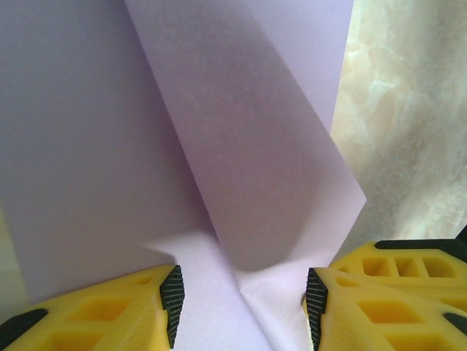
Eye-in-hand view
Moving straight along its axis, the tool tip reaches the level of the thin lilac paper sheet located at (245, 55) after 2 cm.
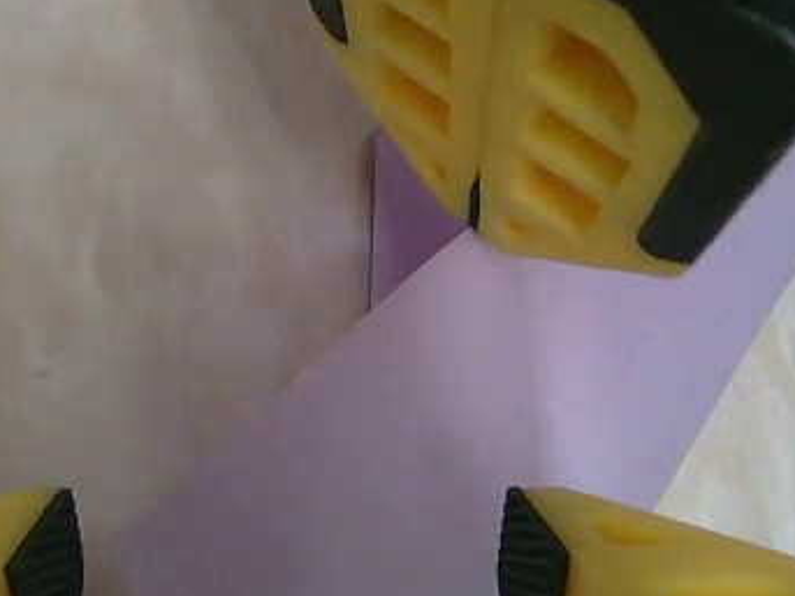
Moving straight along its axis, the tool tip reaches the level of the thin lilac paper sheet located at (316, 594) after 1 cm.
